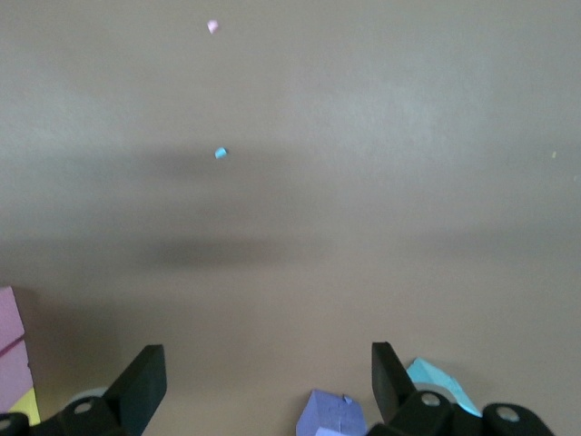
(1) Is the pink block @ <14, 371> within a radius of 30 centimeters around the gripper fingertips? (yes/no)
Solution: No.
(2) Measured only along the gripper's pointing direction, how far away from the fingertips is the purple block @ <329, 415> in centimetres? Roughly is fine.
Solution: ~21 centimeters.
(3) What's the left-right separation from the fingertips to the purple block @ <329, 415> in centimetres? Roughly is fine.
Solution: Right by 5 centimeters.
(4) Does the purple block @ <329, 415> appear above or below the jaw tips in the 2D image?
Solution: Below.
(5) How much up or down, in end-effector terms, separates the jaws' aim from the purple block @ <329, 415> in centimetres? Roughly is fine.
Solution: Down by 19 centimeters.
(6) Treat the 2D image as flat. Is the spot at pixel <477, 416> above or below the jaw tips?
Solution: Below.
